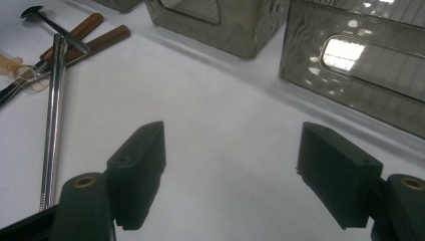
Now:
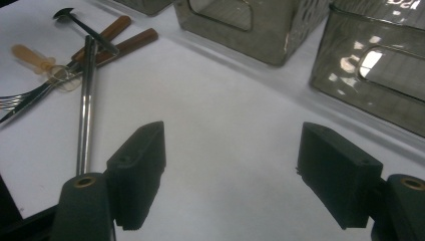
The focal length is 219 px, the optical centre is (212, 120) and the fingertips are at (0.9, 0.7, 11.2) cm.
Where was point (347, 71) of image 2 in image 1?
[312, 60]
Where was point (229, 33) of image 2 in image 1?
[199, 27]
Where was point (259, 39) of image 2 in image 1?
[228, 33]
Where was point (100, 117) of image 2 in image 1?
[69, 117]
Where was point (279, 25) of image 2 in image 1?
[245, 18]
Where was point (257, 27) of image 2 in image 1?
[225, 21]
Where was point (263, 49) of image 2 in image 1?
[233, 42]
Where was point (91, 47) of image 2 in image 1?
[60, 46]
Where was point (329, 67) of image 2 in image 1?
[295, 57]
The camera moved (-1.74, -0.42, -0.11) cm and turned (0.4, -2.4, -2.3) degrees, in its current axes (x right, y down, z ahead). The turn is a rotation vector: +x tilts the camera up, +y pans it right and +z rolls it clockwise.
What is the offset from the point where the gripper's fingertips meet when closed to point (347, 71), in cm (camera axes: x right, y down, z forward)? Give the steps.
Same point in image 1: (312, 60)
Lens distortion: small
Corrected for the turn = (312, 60) rotated by (-0.4, 2.4, 2.3) degrees = (325, 65)
Disparity in x = 325 - 347 = -22 px
Pixels from centre = 325 - 212 = 113 px
Depth = (focal length * move right - pixels from centre * move ahead) / disparity = (219 * (-1.74) - 113 * (-0.11)) / (-22) = (-381.06 - (-12.43)) / (-22) = -368.63 / (-22) = 16.8 cm
Right of the camera = (x - centre x) * depth / focal length = (347 - 212) * 16.8 / 219 = 10.4 cm
Down from the camera = (y - centre y) * depth / focal length = (71 - 120) * 16.8 / 219 = -3.8 cm
Offset = (right, down, depth) - fingertips = (10.4, -3.8, 16.8) - (0.9, 0.7, 11.2) = (9.5, -4.5, 5.6) cm
Would the fingertips close on that exact spot? no
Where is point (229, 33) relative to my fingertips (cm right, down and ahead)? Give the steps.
Same point in image 1: (199, 27)
Lens distortion: small
Corrected for the turn = (199, 27) rotated by (-0.4, 2.4, 2.3) degrees = (212, 29)
Disparity in x = 212 - 229 = -17 px
Pixels from centre = 212 - 212 = 0 px
Depth = (focal length * move right - pixels from centre * move ahead) / disparity = (219 * (-1.74) - 0 * (-0.11)) / (-17) = (-381.06 - 0) / (-17) = -381.06 / (-17) = 22.4 cm
Right of the camera = (x - centre x) * depth / focal length = (229 - 212) * 22.4 / 219 = 1.7 cm
Down from the camera = (y - centre y) * depth / focal length = (33 - 120) * 22.4 / 219 = -8.9 cm
Offset = (right, down, depth) - fingertips = (1.7, -8.9, 22.4) - (0.9, 0.7, 11.2) = (0.8, -9.6, 11.2) cm
Would the fingertips close on that exact spot? no
